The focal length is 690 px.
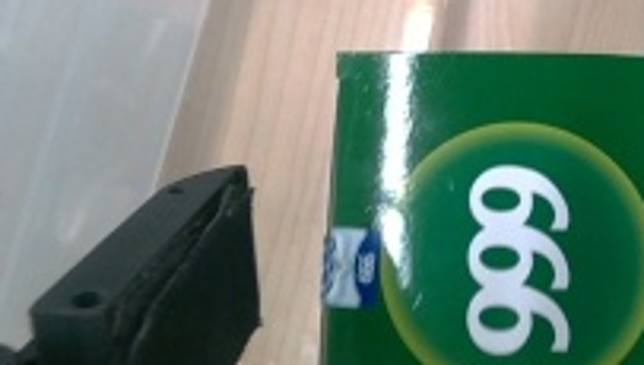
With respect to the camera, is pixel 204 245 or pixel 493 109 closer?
pixel 204 245

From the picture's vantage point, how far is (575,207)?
0.127 meters

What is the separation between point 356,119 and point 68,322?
0.267ft

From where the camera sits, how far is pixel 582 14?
216mm

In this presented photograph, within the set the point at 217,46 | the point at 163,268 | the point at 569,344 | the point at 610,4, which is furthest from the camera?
the point at 217,46

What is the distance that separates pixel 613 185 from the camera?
12.6cm

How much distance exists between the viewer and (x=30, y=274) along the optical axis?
0.797 feet

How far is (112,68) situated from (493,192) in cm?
16.8

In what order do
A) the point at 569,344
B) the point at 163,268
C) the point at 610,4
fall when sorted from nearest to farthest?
1. the point at 163,268
2. the point at 569,344
3. the point at 610,4

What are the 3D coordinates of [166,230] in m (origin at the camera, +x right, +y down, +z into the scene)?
(-0.018, 0.005, 0.085)

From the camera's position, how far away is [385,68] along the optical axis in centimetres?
14.2

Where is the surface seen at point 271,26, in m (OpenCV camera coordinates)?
(-0.017, -0.054, 0.243)

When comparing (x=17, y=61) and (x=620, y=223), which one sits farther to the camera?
(x=17, y=61)

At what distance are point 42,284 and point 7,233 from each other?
2.2 centimetres

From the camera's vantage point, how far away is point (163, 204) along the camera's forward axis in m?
0.091

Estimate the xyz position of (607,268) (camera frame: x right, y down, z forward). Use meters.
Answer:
(0.054, 0.016, 0.124)

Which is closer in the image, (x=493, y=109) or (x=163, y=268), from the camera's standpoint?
(x=163, y=268)

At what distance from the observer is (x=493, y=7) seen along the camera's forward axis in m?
0.224

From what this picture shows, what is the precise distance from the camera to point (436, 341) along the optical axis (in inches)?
5.09

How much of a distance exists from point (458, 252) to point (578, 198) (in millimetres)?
26

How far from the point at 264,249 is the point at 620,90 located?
0.429ft

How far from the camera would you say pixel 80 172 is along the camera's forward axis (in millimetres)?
250

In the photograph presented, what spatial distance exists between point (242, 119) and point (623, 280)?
148 millimetres
